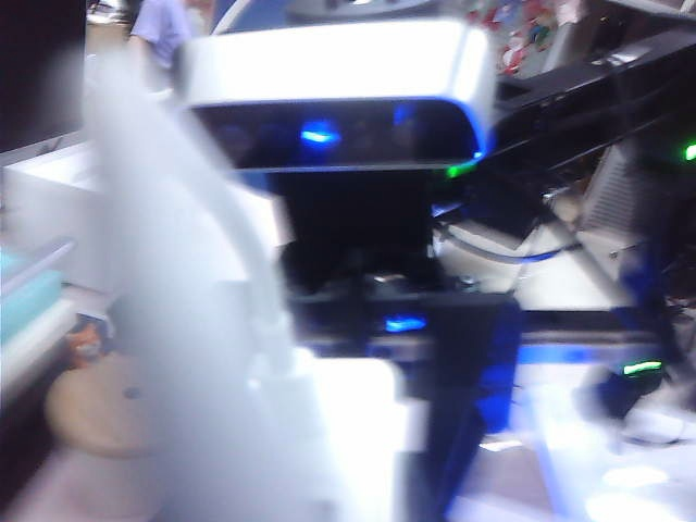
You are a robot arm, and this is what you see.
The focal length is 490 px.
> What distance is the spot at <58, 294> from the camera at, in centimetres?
42.9 centimetres
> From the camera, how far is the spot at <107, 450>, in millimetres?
312 millimetres
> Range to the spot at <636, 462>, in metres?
0.560 metres
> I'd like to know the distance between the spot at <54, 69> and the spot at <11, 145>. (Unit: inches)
3.3 inches
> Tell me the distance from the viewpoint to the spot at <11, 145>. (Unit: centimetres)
42.1 centimetres
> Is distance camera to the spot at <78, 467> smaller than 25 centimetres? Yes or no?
no
